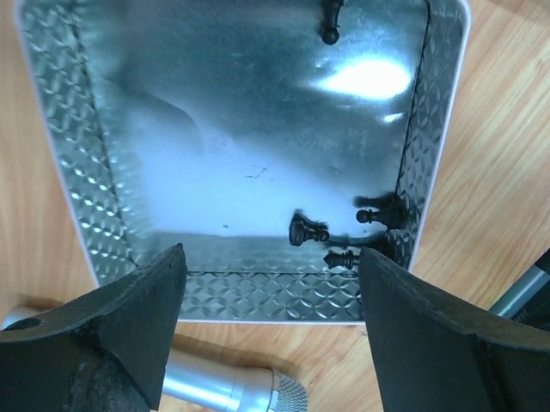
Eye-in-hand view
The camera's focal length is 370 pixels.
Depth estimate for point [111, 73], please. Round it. The depth is 0.19 meters.
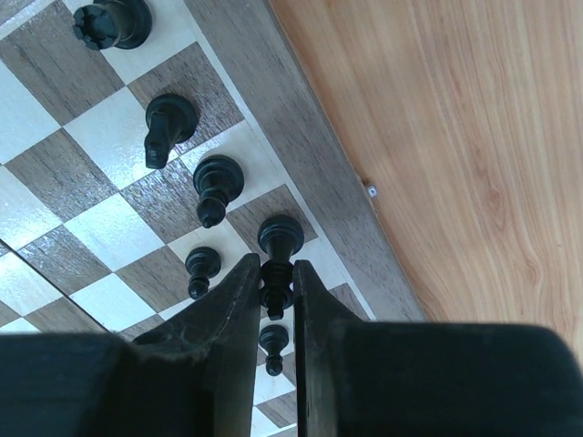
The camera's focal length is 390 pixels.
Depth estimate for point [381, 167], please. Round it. The depth is 0.18 meters.
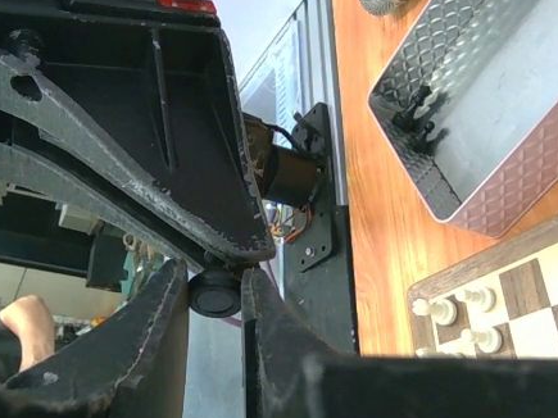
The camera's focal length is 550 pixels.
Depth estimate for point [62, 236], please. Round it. The depth is 4.20 meters.
